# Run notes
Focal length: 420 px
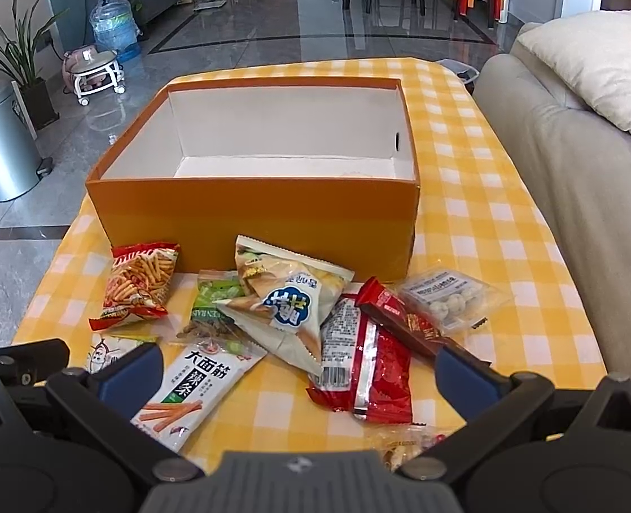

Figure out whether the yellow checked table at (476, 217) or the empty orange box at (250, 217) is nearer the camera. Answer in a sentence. Of the empty orange box at (250, 217) and the yellow checked table at (476, 217), nearest the camera position is the empty orange box.
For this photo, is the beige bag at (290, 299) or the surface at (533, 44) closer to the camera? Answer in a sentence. Comparing how far the beige bag at (290, 299) and the surface at (533, 44) are from the camera, the nearer is the beige bag at (290, 299).
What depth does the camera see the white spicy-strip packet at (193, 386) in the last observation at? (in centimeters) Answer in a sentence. The distance from the camera to the white spicy-strip packet at (193, 386) in the last observation is 31.4 cm.
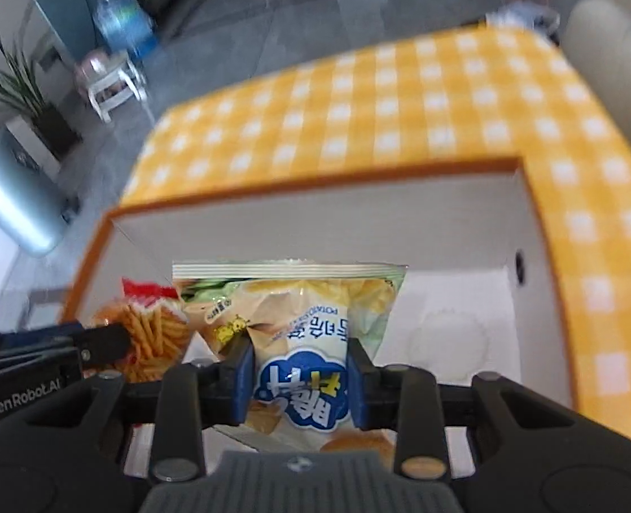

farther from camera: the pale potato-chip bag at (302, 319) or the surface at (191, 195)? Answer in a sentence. Looking at the pale potato-chip bag at (302, 319) and the surface at (191, 195), the one further back is the surface at (191, 195).
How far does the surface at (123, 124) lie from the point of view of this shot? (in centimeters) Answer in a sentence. The range from the camera to the surface at (123, 124) is 154.4 cm.
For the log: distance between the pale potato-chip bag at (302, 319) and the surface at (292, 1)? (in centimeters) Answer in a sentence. The 3D distance between the pale potato-chip bag at (302, 319) and the surface at (292, 1) comes to 217.0 cm.
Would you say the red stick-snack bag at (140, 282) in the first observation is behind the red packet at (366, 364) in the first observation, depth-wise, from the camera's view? yes
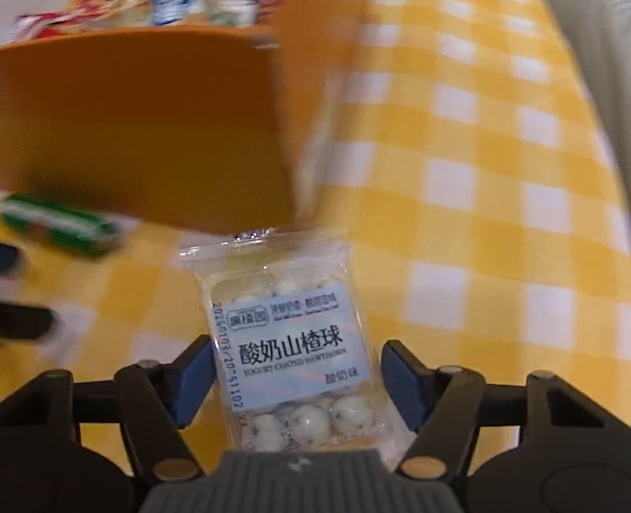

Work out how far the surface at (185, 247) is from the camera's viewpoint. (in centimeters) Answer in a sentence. In camera coordinates, the surface at (185, 247) has a depth of 19.7 cm.
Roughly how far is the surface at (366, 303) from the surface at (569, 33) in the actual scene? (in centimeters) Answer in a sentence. The surface at (569, 33) lies at a distance from the surface at (366, 303) of about 56.1 cm.
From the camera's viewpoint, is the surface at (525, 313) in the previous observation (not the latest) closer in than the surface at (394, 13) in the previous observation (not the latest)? yes
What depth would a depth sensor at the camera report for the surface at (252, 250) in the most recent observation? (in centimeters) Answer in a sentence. Relative to the camera, the surface at (252, 250) in the most recent observation sits at a depth of 15.4 cm.
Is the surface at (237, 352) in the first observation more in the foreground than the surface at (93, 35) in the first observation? yes
